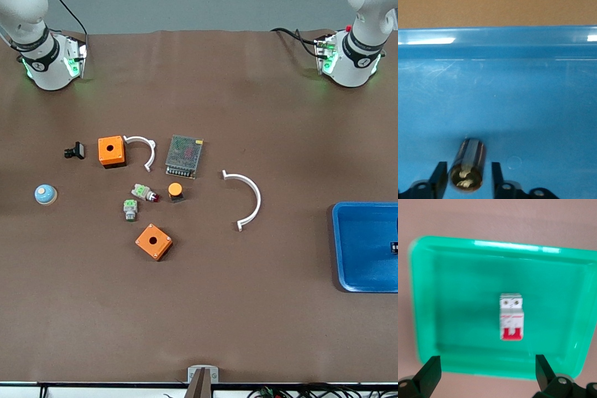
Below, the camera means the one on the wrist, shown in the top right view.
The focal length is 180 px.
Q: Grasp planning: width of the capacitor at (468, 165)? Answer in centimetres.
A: 2.6 cm
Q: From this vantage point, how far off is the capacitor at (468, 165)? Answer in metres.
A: Roughly 0.148 m from the viewpoint.
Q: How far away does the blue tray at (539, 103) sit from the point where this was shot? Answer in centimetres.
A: Depth: 17.5 cm.
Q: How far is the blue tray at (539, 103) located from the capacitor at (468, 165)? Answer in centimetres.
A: About 8.9 cm, straight-line.
